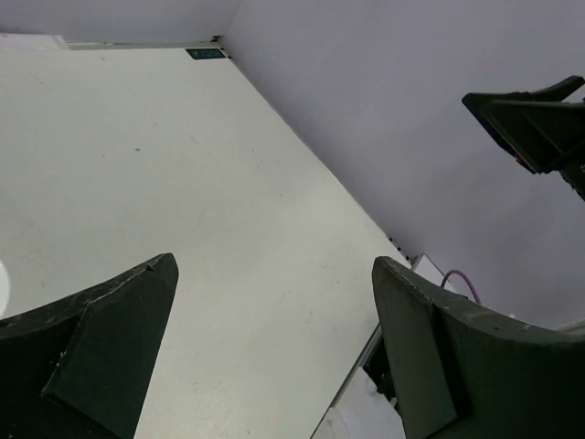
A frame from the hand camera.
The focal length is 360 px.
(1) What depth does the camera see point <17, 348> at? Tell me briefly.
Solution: 6.4 cm from the camera.
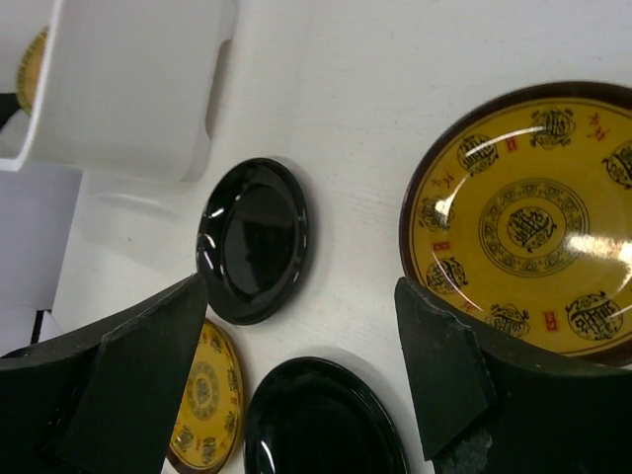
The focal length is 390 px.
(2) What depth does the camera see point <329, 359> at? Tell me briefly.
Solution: 29.3 cm from the camera.
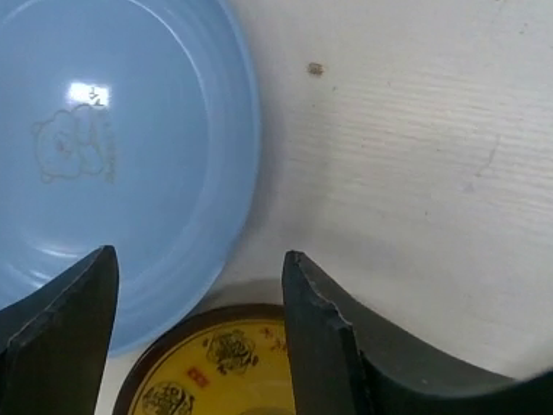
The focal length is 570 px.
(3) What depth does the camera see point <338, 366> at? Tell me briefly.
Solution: 8.2 cm from the camera.
